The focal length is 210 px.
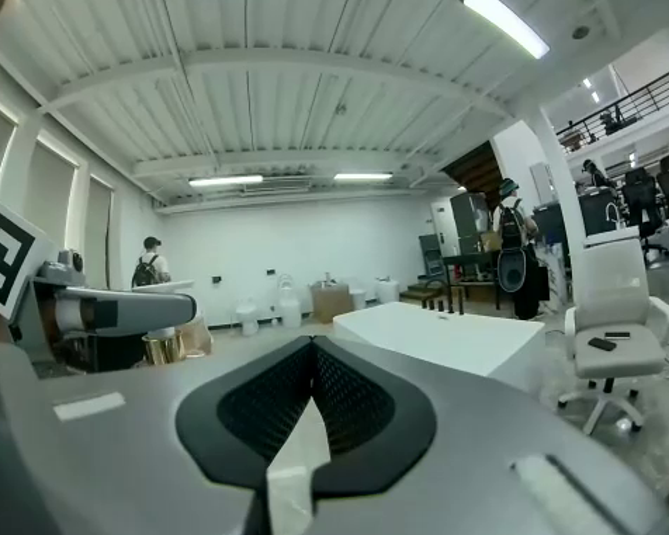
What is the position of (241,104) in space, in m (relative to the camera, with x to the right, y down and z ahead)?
(-0.987, -1.721, 1.722)

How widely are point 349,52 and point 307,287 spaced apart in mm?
3922

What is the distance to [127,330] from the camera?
0.10 meters

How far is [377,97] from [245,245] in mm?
3495

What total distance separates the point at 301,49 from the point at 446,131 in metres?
2.75

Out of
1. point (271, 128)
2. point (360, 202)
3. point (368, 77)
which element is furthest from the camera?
point (360, 202)

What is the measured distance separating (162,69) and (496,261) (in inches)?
171.10

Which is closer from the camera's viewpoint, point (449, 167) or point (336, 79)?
point (336, 79)

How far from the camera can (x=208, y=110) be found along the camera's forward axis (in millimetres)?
1665

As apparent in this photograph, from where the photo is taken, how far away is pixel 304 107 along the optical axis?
6.459 ft

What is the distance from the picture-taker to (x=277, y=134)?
2.39 meters

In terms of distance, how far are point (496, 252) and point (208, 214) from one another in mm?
5193

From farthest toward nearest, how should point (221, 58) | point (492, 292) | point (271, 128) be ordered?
point (492, 292) > point (271, 128) > point (221, 58)

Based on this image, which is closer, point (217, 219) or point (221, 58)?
point (221, 58)

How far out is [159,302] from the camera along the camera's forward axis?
12.7 cm

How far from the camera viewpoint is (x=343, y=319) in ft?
6.26

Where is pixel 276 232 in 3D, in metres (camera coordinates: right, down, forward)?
(-1.215, -0.720, 4.257)

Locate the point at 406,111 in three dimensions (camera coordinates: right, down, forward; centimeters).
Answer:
(100.0, -200.6, 227.6)

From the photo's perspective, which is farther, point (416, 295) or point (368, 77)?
point (416, 295)

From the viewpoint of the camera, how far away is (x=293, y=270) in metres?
4.34

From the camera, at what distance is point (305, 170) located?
11.850ft

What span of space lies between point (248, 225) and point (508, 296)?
5.03 meters

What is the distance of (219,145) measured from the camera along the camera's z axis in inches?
92.36
